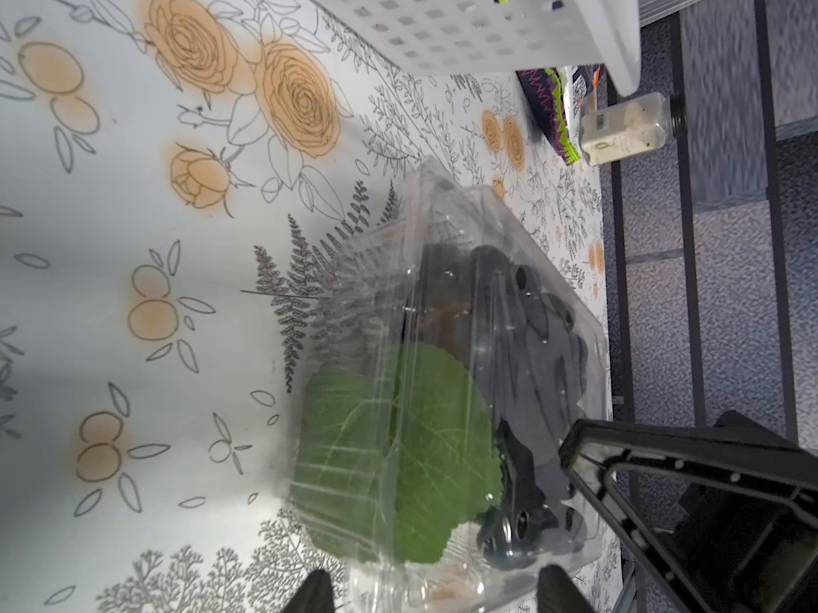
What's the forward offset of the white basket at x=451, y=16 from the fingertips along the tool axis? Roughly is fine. 13 cm.
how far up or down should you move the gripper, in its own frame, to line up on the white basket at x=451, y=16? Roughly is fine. Up: 12 cm.
